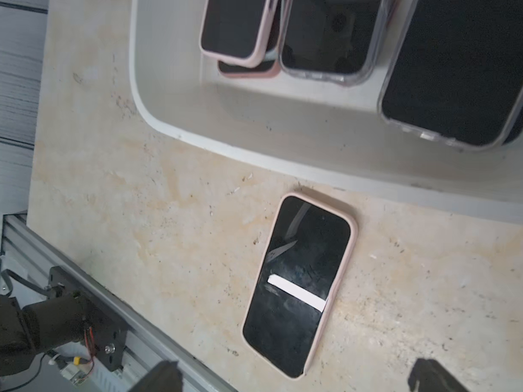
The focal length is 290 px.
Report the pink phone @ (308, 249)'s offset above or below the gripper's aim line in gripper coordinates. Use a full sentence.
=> The up/down move of the end effector in its own frame that lines it up with the pink phone @ (308, 249) is 60 millimetres down.
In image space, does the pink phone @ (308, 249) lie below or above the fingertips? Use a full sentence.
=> In the picture, the pink phone @ (308, 249) is above the fingertips.
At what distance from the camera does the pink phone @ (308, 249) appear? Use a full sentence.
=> Looking through the camera, the pink phone @ (308, 249) is about 248 millimetres away.
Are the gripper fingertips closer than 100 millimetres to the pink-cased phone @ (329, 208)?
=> No.
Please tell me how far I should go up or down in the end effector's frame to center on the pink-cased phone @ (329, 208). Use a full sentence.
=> The up/down offset of the pink-cased phone @ (329, 208) from the tool axis, in the gripper frame, is 26 millimetres down.
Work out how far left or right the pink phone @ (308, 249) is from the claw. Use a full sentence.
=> The arm's lateral step to align the jaws with the pink phone @ (308, 249) is 8 millimetres right.
